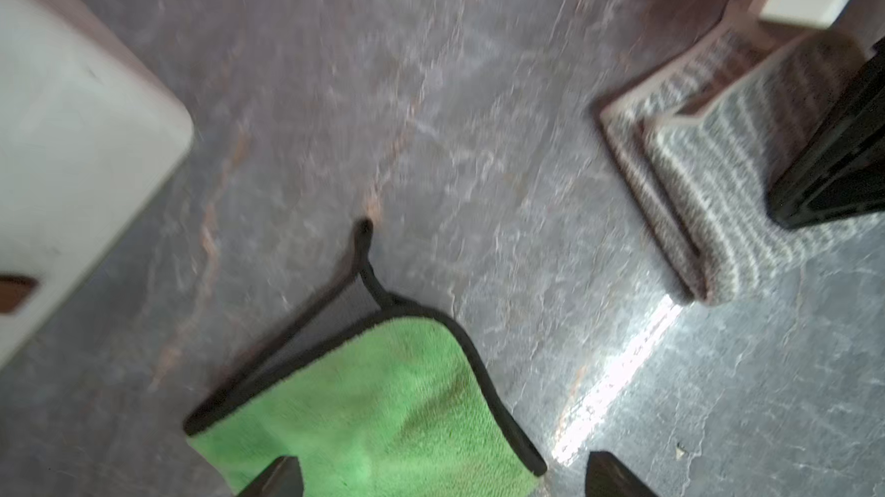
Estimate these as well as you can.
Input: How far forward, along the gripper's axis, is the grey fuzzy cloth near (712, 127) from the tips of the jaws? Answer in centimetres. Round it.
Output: I'd say 17 cm.
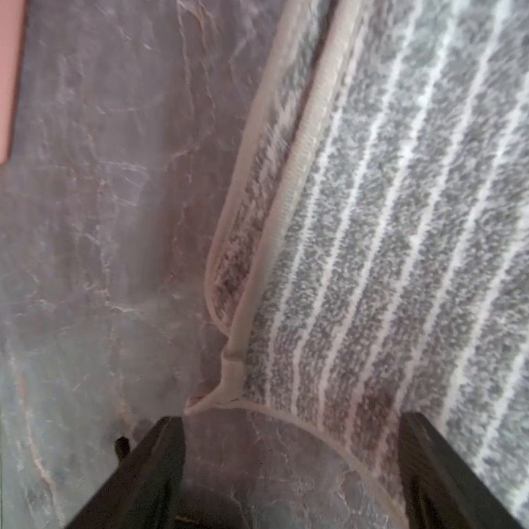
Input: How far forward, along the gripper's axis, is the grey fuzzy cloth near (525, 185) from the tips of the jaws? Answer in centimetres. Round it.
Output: I'd say 3 cm.
